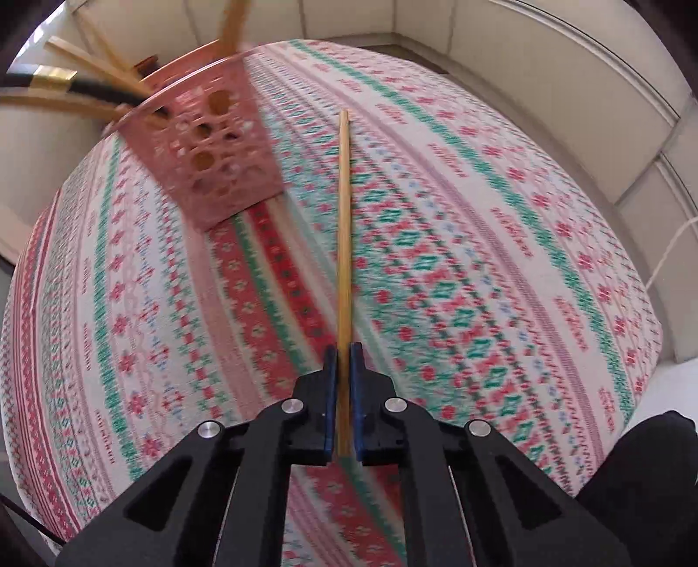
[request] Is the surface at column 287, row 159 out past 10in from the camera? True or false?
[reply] false
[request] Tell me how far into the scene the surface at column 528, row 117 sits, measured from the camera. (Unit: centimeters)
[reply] I'd say 50.8cm.
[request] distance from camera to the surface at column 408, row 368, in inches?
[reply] Its depth is about 4.8in.
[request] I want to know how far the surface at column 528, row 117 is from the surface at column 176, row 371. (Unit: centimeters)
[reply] Around 90.0cm, point to point.
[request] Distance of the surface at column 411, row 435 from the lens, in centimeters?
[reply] That's 6.4cm.
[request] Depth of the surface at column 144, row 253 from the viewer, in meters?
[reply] Maybe 0.158m.
